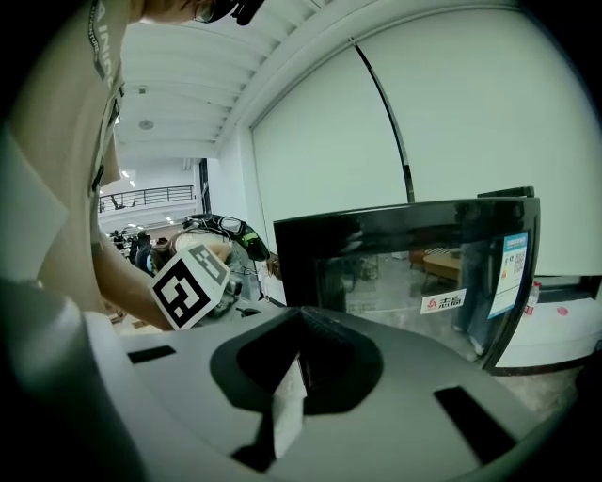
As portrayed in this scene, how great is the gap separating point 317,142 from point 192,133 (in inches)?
94.84

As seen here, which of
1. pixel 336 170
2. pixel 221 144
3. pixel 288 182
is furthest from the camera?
pixel 221 144

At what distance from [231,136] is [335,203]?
6.831ft

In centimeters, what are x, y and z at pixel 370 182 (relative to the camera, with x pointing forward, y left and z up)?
(90.4, -47.5, 38.5)

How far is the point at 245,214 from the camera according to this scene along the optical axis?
1853mm

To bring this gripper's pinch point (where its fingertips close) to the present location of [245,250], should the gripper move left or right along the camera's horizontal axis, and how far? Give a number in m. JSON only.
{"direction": "left", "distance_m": 0.456}

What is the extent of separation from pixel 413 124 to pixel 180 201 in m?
6.944

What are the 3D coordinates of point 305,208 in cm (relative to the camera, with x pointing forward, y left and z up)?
(137.7, -3.0, 28.2)

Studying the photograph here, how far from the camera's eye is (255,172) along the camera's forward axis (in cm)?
187.8

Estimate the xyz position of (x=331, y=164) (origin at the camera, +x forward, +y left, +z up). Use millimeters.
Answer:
(1082, -241, 600)

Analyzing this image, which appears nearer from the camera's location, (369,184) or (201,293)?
(201,293)

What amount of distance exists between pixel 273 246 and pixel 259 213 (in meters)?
0.501

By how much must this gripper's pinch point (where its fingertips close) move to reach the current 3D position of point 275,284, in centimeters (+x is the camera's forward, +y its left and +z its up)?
(156.8, 32.5, -53.0)

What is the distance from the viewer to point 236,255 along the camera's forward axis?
99.9cm

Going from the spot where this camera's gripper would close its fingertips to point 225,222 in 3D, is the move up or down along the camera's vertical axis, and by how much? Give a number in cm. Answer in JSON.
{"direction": "up", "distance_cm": 15.8}

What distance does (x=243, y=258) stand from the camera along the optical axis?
1063mm

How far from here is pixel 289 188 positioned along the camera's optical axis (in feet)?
4.884

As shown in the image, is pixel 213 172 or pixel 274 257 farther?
pixel 213 172

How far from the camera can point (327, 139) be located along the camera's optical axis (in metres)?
1.049

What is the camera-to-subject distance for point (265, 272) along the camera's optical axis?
180.4 cm

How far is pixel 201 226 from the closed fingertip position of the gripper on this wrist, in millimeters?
973

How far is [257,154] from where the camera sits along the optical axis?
1818 millimetres

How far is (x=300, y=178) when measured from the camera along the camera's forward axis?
1.345 meters

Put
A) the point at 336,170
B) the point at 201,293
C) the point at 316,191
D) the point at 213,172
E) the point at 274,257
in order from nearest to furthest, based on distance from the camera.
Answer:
1. the point at 201,293
2. the point at 336,170
3. the point at 316,191
4. the point at 274,257
5. the point at 213,172

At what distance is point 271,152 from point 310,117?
26.71 inches

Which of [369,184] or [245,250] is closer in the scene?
[369,184]

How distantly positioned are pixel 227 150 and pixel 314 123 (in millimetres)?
1771
